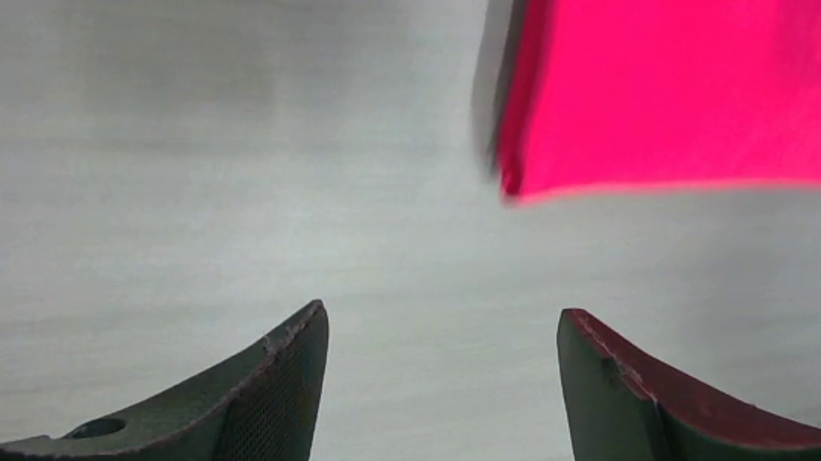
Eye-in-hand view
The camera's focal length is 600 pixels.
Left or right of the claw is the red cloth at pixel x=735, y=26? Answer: right
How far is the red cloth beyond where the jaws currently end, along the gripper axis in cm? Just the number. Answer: 10.7
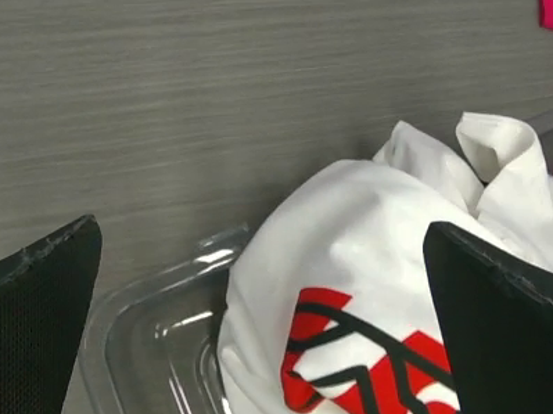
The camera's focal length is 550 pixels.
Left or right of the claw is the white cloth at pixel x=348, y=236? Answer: right
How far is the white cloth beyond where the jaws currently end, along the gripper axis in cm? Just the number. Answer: 7.4
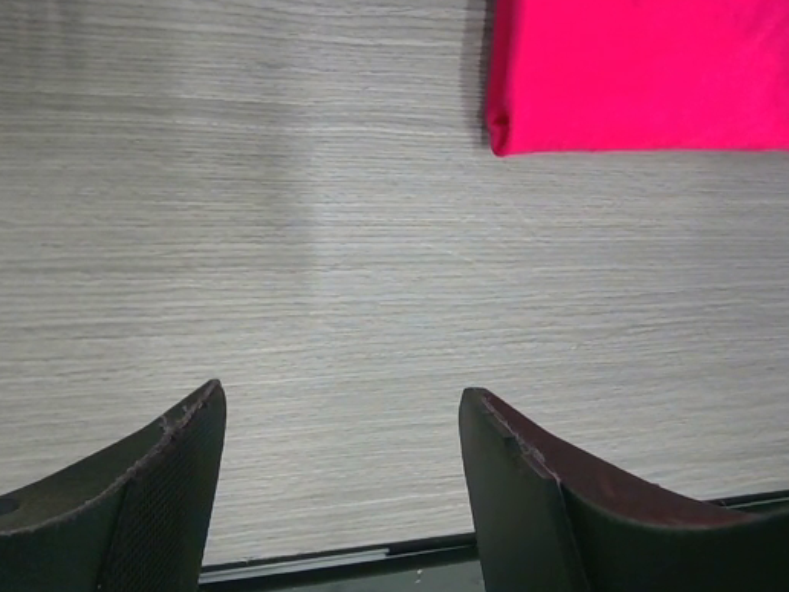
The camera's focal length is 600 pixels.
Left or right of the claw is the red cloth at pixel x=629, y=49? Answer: right
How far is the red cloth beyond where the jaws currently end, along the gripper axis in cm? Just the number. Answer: 17.4
